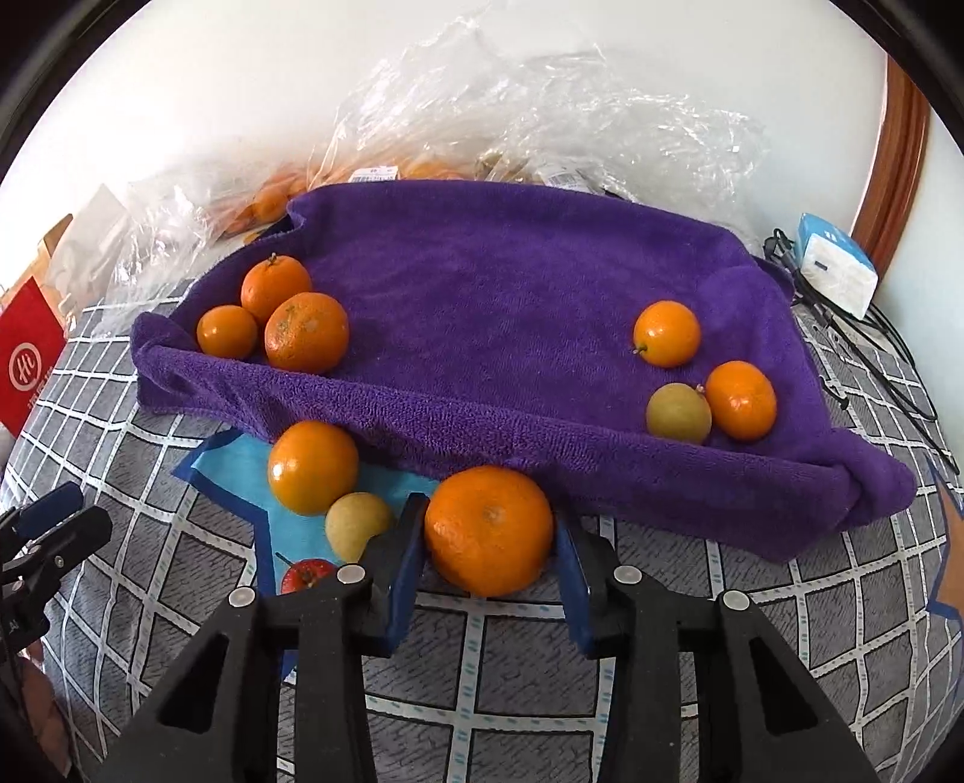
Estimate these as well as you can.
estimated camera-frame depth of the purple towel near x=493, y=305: 18.9 cm
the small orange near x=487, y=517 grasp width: 3.6 cm
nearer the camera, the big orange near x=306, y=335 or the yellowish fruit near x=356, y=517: The yellowish fruit
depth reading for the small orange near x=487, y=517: 9.7 cm
